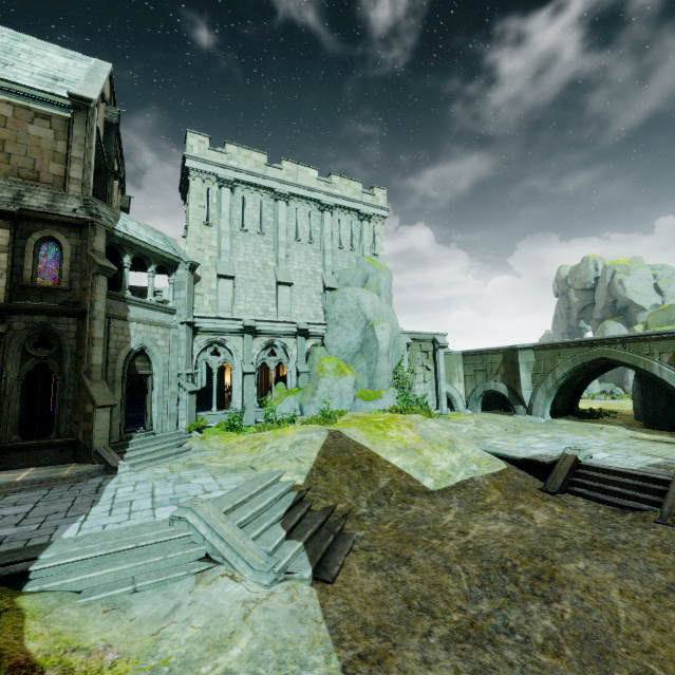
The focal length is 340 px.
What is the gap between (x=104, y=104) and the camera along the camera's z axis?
18.3 metres

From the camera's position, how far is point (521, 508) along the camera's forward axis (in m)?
9.80

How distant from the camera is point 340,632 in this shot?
5.38 metres

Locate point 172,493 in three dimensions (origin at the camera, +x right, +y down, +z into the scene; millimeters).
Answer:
(-4553, 4316, 9336)

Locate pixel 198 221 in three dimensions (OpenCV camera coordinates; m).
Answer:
(-7.84, -6.54, 19.02)

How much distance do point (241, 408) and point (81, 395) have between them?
302 inches

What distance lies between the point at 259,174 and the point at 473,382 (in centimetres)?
2118

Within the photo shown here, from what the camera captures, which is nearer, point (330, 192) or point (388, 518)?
point (388, 518)

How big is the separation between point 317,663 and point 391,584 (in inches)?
103

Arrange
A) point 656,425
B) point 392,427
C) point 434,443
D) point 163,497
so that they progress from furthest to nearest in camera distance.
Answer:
point 656,425 → point 392,427 → point 434,443 → point 163,497

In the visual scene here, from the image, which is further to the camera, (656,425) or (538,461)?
(656,425)

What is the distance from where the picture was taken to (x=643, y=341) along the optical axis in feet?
56.4

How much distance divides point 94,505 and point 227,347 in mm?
10836

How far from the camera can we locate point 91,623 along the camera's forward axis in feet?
17.0

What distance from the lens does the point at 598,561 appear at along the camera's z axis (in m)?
7.17

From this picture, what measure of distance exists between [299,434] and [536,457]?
29.9ft

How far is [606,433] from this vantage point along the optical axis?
1673 cm

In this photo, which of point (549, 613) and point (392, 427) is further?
point (392, 427)

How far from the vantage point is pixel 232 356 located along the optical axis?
18.9m

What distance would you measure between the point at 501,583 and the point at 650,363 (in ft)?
53.4

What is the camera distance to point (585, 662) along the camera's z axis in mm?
5168

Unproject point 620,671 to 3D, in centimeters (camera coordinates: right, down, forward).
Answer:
(419, 494, 499)

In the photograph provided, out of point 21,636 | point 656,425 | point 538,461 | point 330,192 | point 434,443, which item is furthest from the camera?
point 330,192
